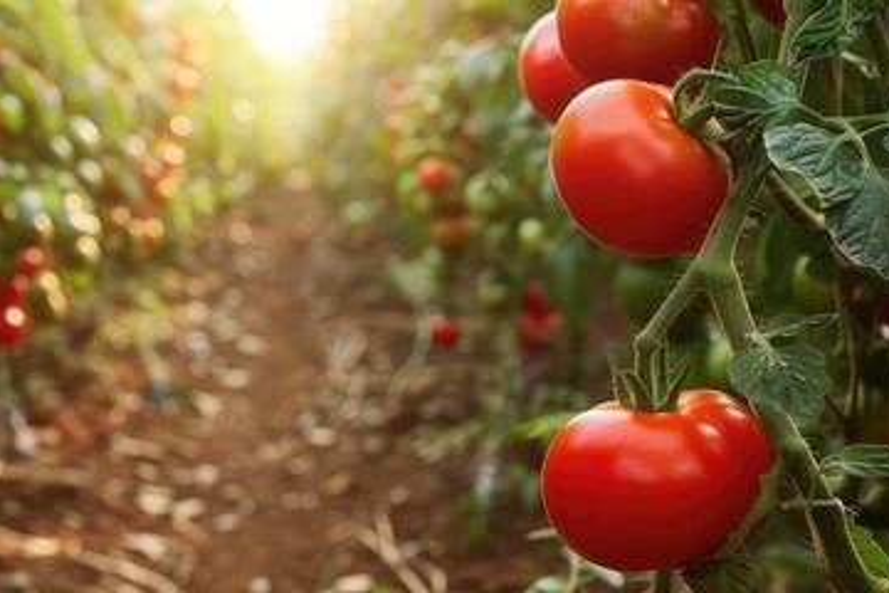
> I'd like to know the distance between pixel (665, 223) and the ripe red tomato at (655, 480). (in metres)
0.102 m
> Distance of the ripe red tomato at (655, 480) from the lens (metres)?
0.719 m
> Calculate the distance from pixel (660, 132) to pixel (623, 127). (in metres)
0.014 m
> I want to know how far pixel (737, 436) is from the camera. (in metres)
0.744 m
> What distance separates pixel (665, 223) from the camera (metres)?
0.756 m
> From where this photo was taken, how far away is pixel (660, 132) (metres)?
0.748 m
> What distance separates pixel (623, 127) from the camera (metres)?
0.748 m
